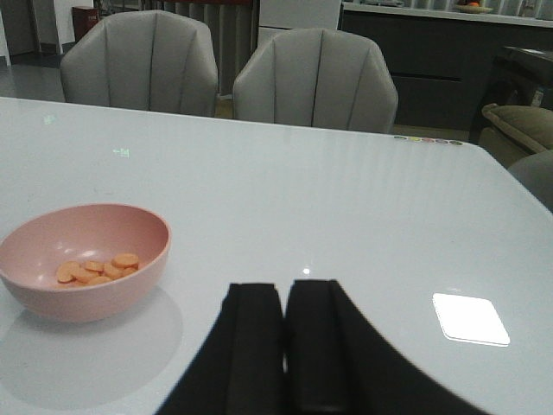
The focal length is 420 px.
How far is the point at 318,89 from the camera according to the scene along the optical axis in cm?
130.8

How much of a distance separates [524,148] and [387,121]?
18.97 inches

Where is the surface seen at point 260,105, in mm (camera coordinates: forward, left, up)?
(1269, 41, 276)

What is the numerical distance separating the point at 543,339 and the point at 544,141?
1113 mm

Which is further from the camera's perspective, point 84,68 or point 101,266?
point 84,68

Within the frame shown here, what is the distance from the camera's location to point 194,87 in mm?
1293

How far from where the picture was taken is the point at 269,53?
1.263m

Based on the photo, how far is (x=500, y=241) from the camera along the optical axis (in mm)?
530

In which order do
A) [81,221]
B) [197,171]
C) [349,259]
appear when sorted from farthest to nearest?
[197,171], [349,259], [81,221]

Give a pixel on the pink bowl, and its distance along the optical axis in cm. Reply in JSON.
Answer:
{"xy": [95, 303], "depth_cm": 31.1}

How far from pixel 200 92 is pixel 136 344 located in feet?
3.423

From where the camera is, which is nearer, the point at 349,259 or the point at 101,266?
the point at 101,266

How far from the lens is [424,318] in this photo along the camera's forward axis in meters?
0.391

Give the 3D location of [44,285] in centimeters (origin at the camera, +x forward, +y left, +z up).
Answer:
(37.3, 19.9, -7.6)

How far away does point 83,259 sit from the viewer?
1.328ft

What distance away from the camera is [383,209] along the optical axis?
1.910ft

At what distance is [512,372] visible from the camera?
34.2cm

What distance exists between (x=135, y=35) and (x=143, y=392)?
1.281 m

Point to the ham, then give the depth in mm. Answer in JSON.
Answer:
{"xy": [100, 270], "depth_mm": 392}
